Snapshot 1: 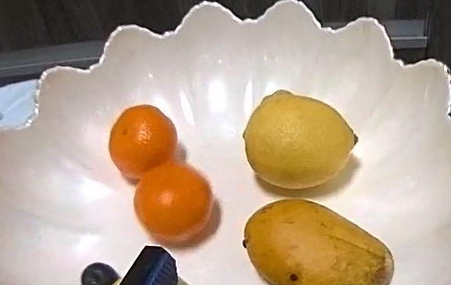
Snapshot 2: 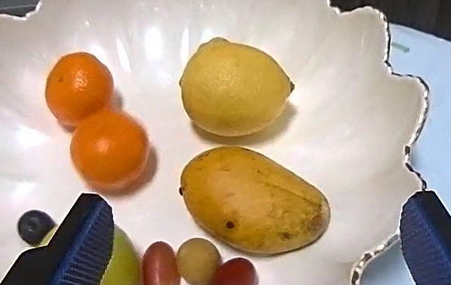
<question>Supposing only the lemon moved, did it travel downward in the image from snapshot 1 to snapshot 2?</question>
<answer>no</answer>
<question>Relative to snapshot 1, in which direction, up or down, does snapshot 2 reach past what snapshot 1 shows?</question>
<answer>down</answer>
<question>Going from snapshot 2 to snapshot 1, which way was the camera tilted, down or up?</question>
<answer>up</answer>
